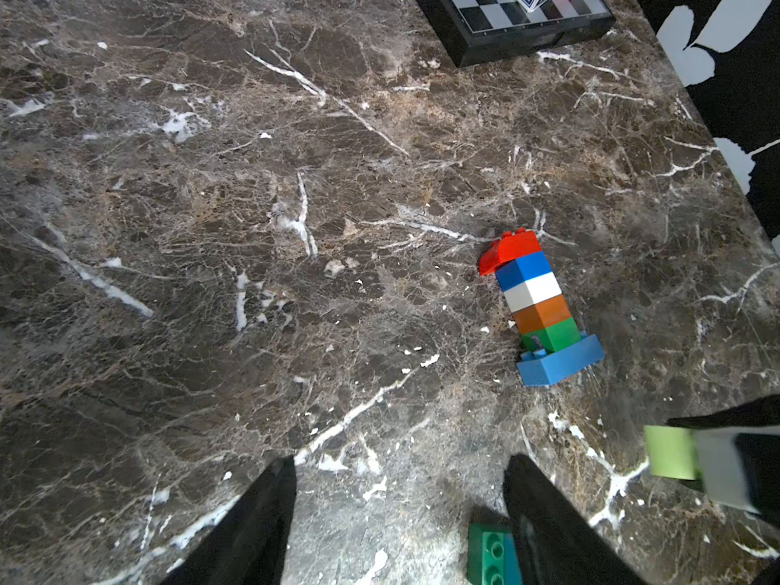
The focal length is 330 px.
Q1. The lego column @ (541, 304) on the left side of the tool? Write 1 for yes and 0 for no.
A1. 0

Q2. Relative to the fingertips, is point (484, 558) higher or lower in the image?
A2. lower

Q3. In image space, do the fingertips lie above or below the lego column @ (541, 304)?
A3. below

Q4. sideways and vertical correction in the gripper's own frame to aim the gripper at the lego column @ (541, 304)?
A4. 12.0 cm right, 4.8 cm down

